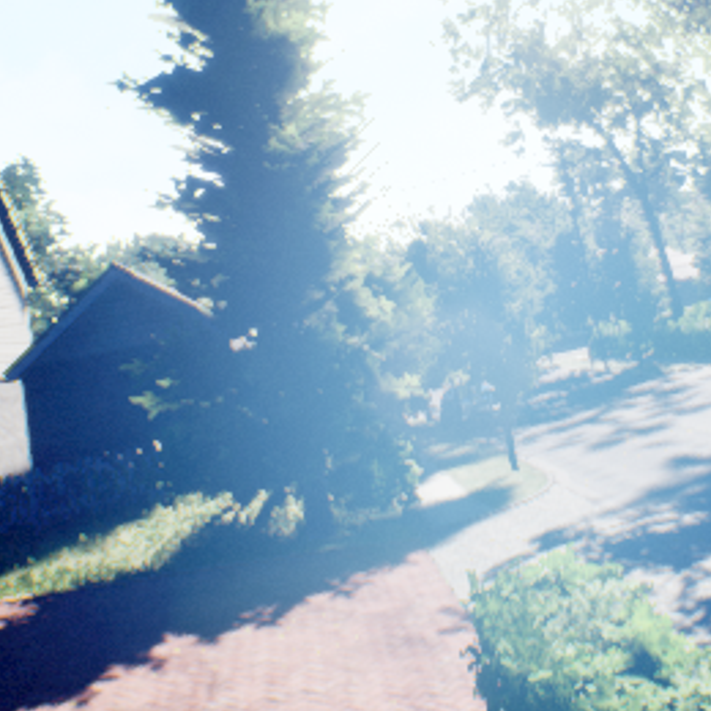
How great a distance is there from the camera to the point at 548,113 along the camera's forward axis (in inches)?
1841

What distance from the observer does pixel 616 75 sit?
4568cm

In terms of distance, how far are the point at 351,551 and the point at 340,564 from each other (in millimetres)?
968

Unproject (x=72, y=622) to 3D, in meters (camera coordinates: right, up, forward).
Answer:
(-4.22, -3.93, 15.94)

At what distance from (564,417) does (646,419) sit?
4857 mm

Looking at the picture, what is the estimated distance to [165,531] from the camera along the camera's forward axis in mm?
20707

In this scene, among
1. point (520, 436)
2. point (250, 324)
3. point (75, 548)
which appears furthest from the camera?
point (520, 436)

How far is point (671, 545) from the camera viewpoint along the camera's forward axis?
13792 millimetres

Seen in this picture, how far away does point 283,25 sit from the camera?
17.8 metres

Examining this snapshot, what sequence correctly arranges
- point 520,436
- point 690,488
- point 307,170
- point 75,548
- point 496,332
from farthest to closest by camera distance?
point 520,436 > point 496,332 > point 75,548 > point 307,170 > point 690,488

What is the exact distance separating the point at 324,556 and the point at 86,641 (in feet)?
15.3

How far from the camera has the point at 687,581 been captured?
1213 cm

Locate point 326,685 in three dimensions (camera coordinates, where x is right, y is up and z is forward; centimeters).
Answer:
(-20, -374, 1160)

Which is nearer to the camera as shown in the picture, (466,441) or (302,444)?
(302,444)

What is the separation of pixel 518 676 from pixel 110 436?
776 inches

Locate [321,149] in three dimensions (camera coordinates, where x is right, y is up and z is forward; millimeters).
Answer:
(-729, 4705, 19698)

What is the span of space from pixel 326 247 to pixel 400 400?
3.56 meters

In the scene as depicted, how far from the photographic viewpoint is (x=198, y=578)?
17730 mm

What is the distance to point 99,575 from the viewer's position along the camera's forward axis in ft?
62.9

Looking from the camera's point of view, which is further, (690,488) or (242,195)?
(242,195)

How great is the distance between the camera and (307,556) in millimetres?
18264

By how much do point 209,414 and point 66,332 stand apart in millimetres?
8446

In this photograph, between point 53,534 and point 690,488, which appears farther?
point 53,534
